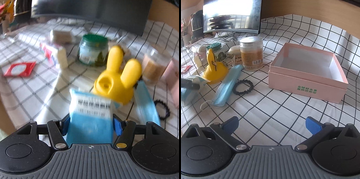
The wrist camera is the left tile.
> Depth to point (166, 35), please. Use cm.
roughly 30.9 centimeters
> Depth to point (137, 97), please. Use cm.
roughly 19.0 centimeters
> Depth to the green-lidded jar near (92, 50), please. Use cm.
roughly 22.7 centimeters
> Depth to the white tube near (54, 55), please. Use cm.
roughly 21.5 centimeters
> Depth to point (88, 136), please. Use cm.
roughly 10.8 centimeters
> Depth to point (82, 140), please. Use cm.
roughly 10.5 centimeters
